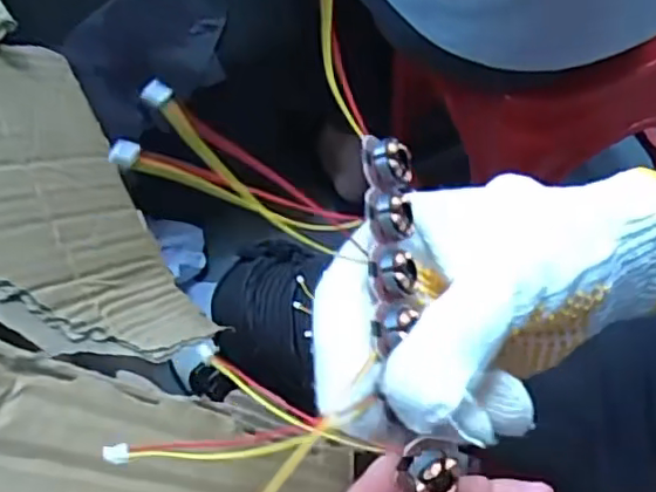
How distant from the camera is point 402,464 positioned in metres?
0.195

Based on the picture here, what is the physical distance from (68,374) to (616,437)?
1.111ft

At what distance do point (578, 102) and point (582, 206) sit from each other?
1.550 feet

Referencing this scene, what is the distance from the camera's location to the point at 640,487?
1.271 ft

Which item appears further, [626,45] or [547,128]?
[547,128]

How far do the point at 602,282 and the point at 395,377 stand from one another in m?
0.087

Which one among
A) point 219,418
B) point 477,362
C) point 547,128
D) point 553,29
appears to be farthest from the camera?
point 547,128

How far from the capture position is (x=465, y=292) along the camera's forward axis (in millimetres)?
220

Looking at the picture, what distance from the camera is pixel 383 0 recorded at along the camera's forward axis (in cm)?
62.1

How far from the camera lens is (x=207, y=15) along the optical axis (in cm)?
133.2

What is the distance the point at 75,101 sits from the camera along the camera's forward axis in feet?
1.764

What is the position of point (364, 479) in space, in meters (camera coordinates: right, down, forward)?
(0.011, 0.069, 0.199)

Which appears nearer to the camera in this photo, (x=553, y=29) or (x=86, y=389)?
(x=86, y=389)

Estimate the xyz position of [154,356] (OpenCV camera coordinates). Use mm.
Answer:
(-110, 73, 465)

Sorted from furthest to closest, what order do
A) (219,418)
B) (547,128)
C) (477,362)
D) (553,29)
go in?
(547,128) → (553,29) → (219,418) → (477,362)

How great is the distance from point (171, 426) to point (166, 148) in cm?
104.1

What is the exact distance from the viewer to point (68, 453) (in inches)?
7.98

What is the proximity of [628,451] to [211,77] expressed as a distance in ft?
3.508

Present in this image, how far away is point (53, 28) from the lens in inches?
61.43

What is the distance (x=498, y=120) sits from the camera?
0.719 metres

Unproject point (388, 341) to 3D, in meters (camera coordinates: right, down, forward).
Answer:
(0.019, 0.030, 0.211)

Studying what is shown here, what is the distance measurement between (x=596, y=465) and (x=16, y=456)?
1.194ft

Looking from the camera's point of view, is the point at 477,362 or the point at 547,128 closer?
the point at 477,362
